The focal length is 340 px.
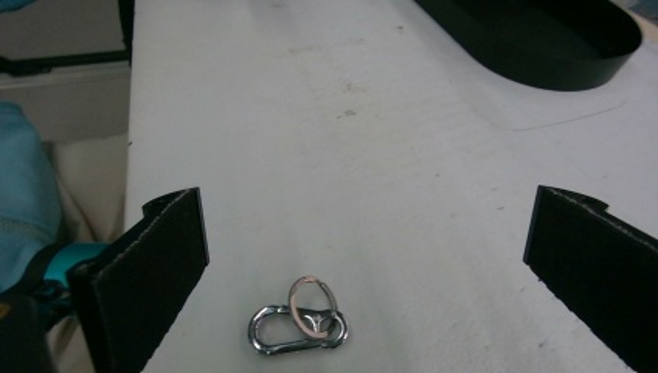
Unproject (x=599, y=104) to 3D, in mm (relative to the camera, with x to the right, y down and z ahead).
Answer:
(228, -68, 282)

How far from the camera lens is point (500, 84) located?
0.965 ft

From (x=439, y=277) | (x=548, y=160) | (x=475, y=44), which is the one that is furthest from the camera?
(x=475, y=44)

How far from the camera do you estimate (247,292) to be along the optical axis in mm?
179

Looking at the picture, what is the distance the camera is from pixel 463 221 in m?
0.21

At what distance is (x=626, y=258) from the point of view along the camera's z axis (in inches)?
2.51

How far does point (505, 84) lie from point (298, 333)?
266 millimetres

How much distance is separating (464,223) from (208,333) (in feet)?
0.52

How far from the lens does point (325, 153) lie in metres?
0.24

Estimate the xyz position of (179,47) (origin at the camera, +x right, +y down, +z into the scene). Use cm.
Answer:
(-14.1, -13.0, 31.5)

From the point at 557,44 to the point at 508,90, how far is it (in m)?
0.11

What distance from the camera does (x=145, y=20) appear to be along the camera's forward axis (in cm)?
34.3

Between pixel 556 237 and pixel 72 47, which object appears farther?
pixel 72 47

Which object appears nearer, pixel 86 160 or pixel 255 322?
pixel 255 322

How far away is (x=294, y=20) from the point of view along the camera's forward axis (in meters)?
0.35

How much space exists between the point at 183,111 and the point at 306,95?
0.10m

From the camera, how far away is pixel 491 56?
0.984ft
